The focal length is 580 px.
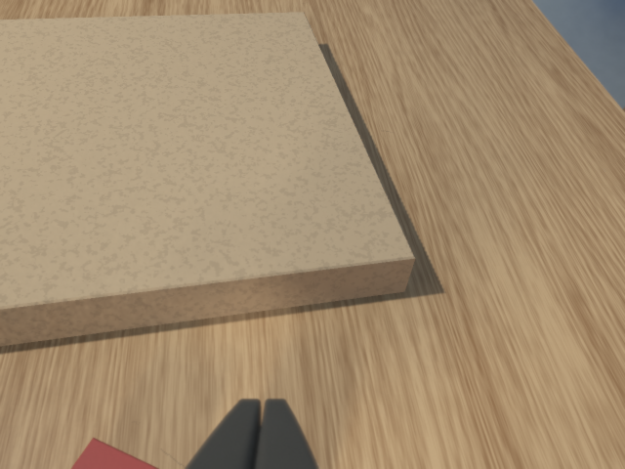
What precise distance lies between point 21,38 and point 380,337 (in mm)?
277

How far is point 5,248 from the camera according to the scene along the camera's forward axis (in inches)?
9.31

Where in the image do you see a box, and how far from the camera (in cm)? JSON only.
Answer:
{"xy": [180, 175], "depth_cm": 27.6}

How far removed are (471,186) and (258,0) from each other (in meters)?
0.248

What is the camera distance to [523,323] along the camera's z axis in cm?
26.4

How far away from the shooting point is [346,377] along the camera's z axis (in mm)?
237

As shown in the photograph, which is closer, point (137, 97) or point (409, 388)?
point (409, 388)

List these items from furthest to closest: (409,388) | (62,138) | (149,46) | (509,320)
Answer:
(149,46)
(62,138)
(509,320)
(409,388)

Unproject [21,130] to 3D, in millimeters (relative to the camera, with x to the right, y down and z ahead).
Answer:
(-145, -52, 289)

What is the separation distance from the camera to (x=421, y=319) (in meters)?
0.261

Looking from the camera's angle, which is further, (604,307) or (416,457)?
(604,307)

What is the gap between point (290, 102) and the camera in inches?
12.81

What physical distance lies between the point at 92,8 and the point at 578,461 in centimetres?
42.4

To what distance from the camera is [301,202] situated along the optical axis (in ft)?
0.885

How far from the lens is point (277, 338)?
0.812 feet

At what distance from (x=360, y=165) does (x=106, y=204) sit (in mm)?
123

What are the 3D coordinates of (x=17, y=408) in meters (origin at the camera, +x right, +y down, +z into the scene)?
(-0.110, 0.065, 0.217)

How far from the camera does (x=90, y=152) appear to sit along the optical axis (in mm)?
282
